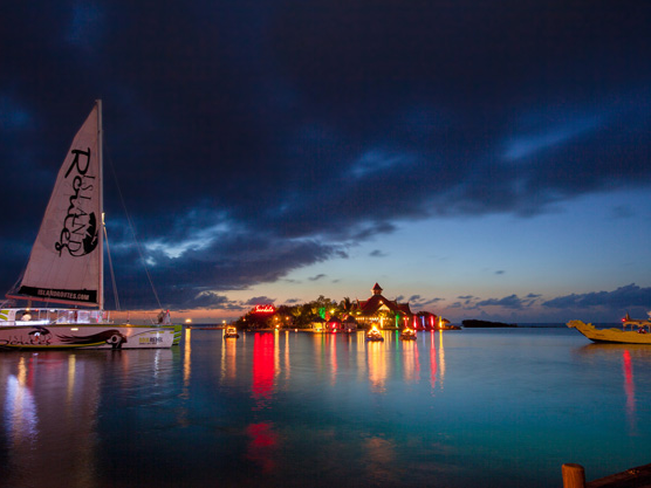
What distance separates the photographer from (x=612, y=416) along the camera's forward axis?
1979cm

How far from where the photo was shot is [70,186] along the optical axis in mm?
41753

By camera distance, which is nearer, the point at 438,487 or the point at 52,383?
the point at 438,487

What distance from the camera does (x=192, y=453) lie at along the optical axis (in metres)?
12.6

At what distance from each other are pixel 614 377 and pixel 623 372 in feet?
13.6

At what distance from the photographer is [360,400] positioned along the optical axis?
72.0 feet

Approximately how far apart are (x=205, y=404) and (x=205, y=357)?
31.3 m

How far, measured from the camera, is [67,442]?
43.7ft

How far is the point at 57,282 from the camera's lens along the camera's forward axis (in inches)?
1611

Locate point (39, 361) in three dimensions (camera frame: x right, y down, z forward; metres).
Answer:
(-23.69, 9.71, 37.03)

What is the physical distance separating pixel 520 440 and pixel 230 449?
9541mm

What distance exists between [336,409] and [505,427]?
22.8ft

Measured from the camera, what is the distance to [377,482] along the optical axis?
34.2ft

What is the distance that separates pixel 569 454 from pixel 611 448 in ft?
6.88

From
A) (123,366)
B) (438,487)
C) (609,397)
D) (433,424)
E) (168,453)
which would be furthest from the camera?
(123,366)

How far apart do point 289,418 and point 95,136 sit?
35905 millimetres

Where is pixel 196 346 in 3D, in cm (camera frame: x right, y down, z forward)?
(-2192, 1749, 7567)

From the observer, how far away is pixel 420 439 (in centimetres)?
1465

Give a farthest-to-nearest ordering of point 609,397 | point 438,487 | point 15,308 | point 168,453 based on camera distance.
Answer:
point 15,308, point 609,397, point 168,453, point 438,487

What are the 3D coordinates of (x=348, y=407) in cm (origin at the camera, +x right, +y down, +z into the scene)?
(102, 737, 2001)

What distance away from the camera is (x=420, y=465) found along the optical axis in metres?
11.9

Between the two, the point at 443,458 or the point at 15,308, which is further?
the point at 15,308

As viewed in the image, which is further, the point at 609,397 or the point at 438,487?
the point at 609,397
